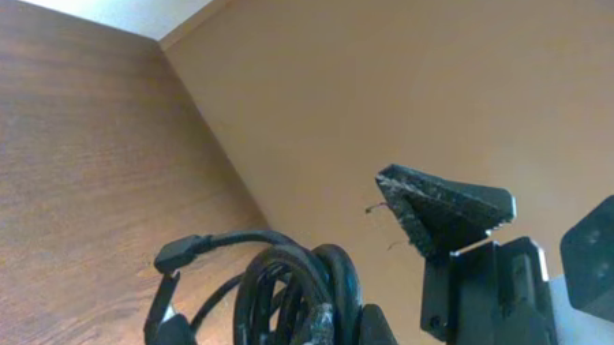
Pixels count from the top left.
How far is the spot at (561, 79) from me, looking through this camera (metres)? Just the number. 0.72
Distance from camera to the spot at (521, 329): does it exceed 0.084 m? yep
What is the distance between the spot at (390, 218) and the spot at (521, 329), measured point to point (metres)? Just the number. 0.63
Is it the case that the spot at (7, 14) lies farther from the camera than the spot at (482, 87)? nope
